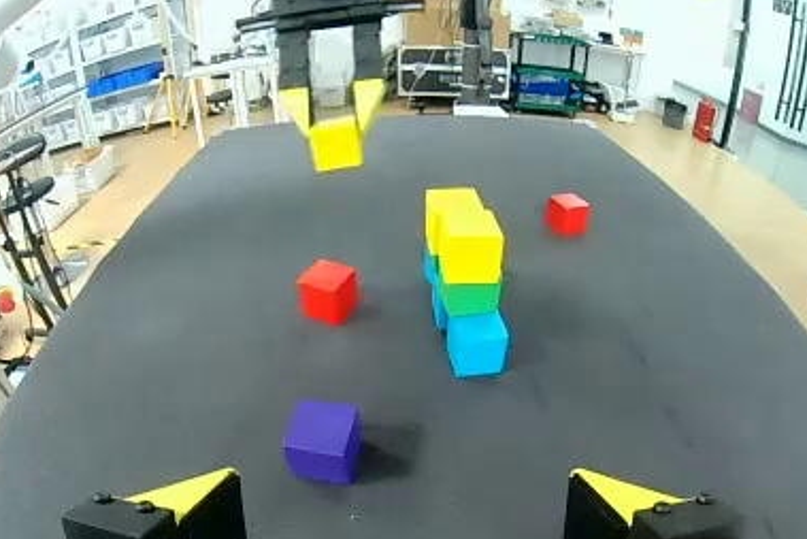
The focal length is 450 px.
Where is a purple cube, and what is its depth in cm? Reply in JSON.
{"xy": [324, 437], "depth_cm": 20.0}
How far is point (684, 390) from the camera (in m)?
0.260
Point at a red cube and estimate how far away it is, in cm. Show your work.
Pixel: (326, 290)
Edge pixels: (328, 260), (328, 324)
Apparent span = 324 - 260 = 64 px
Actual span: about 4.4 cm
Distance = focal length * actual span / apparent span = 450 * 4.4 / 64 = 30.9 cm
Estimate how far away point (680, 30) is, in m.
3.517
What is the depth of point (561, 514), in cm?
19.9
